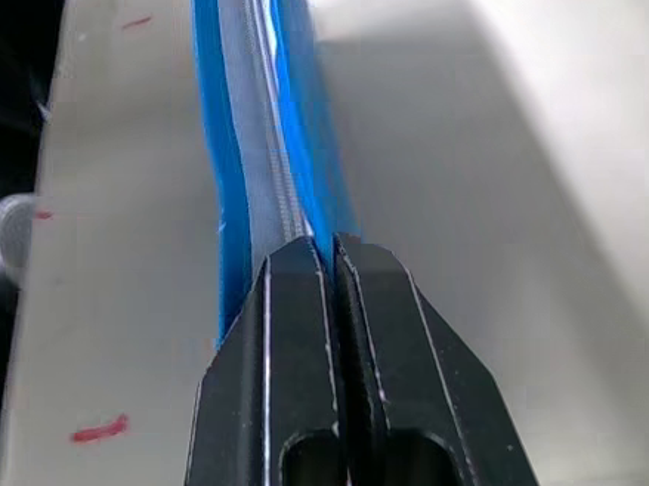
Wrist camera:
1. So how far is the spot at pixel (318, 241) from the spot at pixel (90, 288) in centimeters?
13.0 cm
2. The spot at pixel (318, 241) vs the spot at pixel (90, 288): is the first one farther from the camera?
No
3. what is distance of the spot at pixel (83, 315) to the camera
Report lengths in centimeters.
19.2 cm
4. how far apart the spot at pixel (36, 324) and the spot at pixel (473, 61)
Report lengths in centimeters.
17.6 cm
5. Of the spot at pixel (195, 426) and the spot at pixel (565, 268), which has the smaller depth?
The spot at pixel (195, 426)
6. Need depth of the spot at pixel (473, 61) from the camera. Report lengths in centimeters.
19.8 cm
